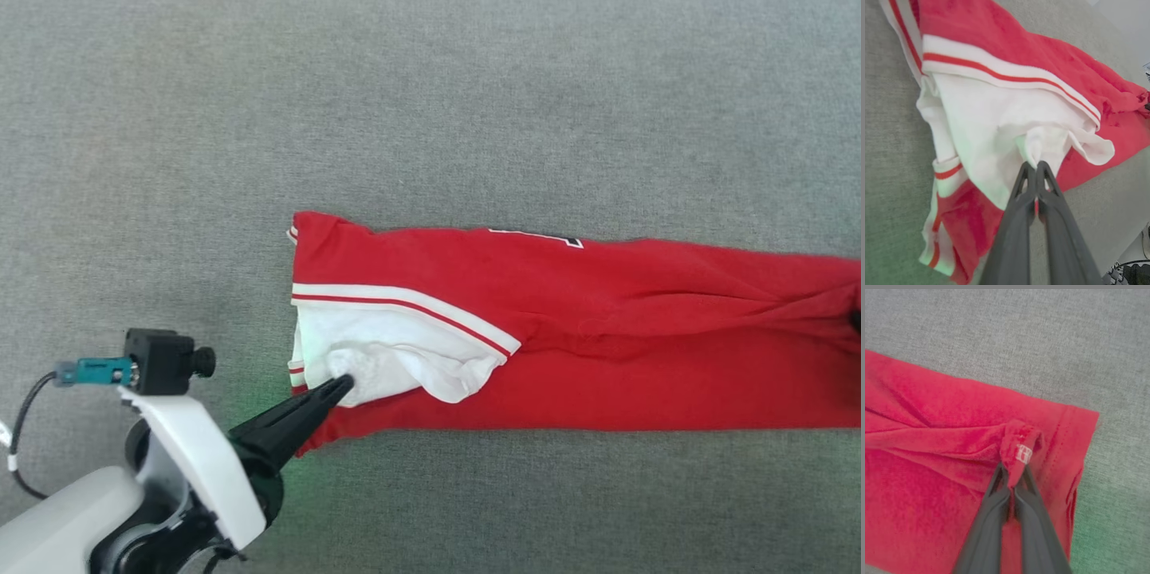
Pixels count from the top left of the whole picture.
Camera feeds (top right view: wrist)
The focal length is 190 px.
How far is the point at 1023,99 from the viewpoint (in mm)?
160

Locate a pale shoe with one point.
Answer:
(1147, 235)

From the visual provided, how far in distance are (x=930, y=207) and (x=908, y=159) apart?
0.030 meters

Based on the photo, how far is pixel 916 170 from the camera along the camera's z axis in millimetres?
122

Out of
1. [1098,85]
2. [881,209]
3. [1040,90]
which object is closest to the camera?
[881,209]

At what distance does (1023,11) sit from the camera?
0.700ft

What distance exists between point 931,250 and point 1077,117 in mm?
162

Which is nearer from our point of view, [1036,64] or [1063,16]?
[1036,64]

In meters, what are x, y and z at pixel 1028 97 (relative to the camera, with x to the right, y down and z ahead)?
(0.018, -0.038, 0.164)

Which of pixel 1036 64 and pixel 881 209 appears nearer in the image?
pixel 881 209

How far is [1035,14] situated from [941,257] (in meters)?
0.254

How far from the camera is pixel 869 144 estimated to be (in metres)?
0.113

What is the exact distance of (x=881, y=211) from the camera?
0.363 ft

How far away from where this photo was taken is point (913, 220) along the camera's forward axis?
0.383 feet

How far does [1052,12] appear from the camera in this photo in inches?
9.84

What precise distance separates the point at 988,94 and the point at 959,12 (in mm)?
62

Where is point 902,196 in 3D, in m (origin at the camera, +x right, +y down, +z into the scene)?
(-0.057, 0.029, 0.116)

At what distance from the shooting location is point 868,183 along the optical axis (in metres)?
0.110
